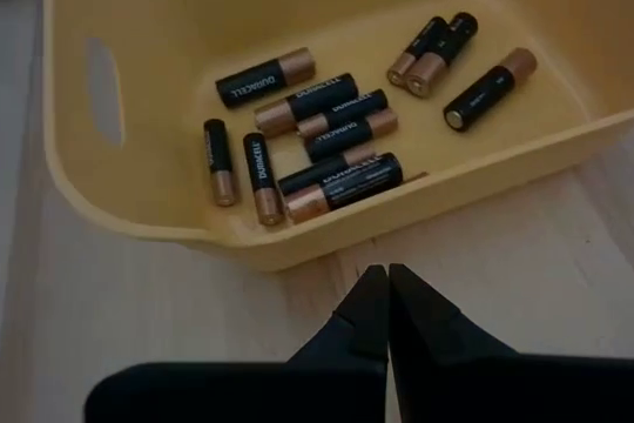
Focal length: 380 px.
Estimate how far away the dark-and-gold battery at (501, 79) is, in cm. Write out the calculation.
Physical size: about 5.2 cm
Edge pixels: (448, 124), (532, 53)
Size in pixels = sqrt((532 - 448)^2 + (124 - 53)^2) = 110 px
Distance from the camera = focal length * physical size / size in pixels = 380 * 5.2 / 110 = 18.0 cm
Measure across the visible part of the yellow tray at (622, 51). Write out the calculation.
Physical size: about 17.2 cm
Edge pixels: (46, 135), (619, 135)
Size in pixels = 619 - 46 = 573 px
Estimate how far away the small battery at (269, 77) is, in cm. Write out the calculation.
Physical size: about 4.9 cm
Edge pixels: (219, 96), (314, 60)
Size in pixels = sqrt((314 - 219)^2 + (96 - 60)^2) = 102 px
Distance from the camera = focal length * physical size / size in pixels = 380 * 4.9 / 102 = 18.3 cm
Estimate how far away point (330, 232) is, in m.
0.12
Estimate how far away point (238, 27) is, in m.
0.19
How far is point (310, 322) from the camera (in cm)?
14.8
